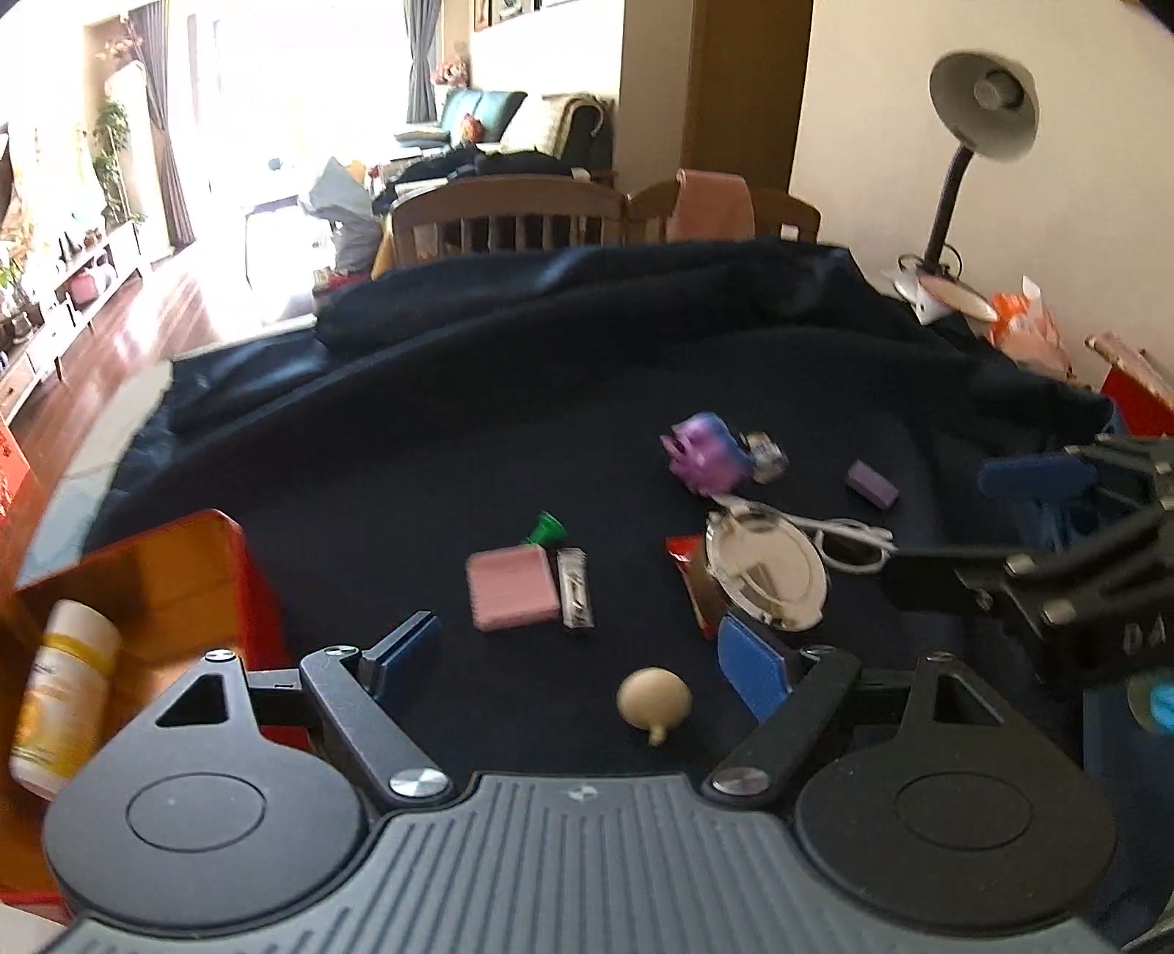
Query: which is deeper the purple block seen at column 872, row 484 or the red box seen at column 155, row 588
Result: purple block
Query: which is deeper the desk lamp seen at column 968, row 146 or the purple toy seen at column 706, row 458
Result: desk lamp
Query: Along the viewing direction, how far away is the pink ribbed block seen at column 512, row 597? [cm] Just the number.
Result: 28.1
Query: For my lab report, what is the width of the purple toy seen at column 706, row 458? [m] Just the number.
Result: 0.048
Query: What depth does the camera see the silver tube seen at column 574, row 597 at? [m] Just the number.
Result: 0.280
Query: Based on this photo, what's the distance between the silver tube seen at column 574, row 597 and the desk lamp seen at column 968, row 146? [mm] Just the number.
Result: 671
